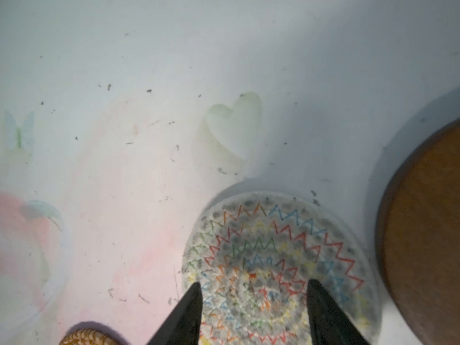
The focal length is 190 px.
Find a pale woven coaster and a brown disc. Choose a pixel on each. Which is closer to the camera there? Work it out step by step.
Pale woven coaster: pixel (270, 262), depth ≈ 10.6 cm
Brown disc: pixel (455, 223), depth ≈ 7.8 cm
Comparison: 7.8 < 10.6
Closer to the camera: brown disc
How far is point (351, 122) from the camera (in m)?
0.09
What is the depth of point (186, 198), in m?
0.12
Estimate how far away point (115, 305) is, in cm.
14.5
